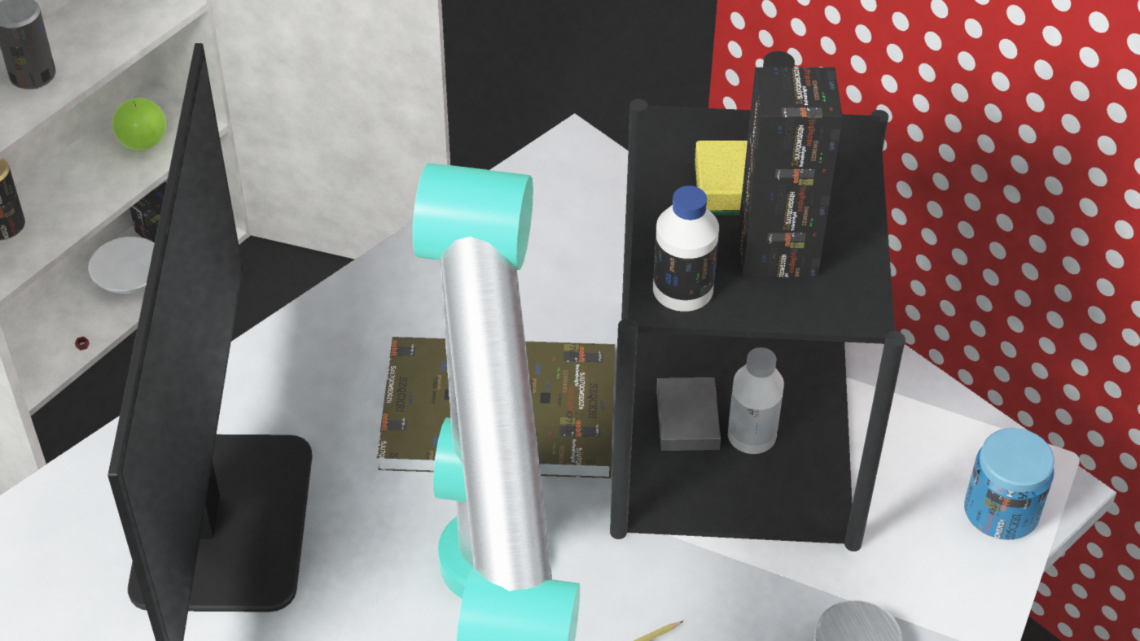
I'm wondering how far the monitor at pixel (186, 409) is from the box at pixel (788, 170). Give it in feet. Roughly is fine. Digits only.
2
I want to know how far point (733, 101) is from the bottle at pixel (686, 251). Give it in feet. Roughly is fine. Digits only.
3
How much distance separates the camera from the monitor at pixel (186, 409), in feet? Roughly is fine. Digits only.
6
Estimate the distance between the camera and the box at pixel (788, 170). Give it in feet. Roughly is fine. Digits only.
6
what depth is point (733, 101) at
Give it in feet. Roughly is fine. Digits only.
9
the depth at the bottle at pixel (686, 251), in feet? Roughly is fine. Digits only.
6
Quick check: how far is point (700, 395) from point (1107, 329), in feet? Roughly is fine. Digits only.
2
